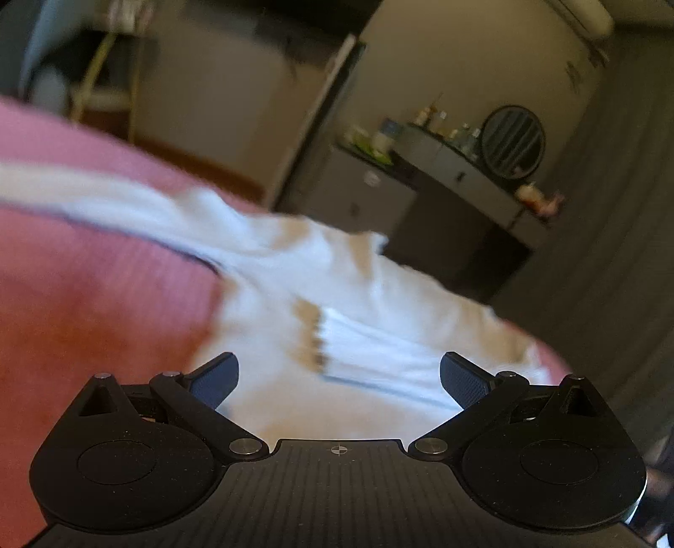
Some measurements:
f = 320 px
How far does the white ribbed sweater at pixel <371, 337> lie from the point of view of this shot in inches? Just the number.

12.8

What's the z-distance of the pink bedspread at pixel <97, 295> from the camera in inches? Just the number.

7.6

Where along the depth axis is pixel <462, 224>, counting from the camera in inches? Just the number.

70.0

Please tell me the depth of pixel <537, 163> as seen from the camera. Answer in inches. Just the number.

59.2

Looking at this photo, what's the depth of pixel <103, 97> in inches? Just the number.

42.9

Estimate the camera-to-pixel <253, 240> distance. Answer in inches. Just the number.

13.4

